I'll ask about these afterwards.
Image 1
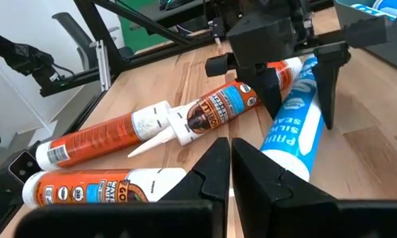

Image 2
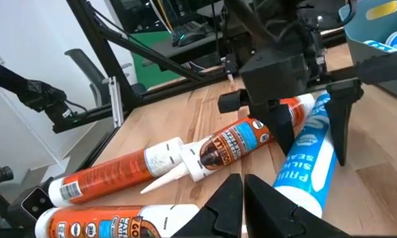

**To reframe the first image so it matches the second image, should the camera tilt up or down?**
Up.

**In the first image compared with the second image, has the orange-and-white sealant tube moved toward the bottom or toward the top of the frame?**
Toward the top.

